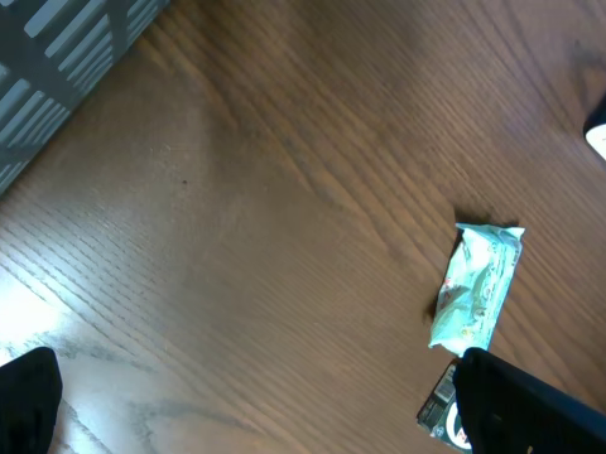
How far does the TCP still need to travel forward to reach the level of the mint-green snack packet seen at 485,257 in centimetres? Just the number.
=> 21.8
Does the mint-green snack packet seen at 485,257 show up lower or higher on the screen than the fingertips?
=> higher
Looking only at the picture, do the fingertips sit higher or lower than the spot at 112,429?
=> higher
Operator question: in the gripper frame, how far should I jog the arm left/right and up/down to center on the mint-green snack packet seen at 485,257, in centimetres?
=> right: 18.9, down: 9.6
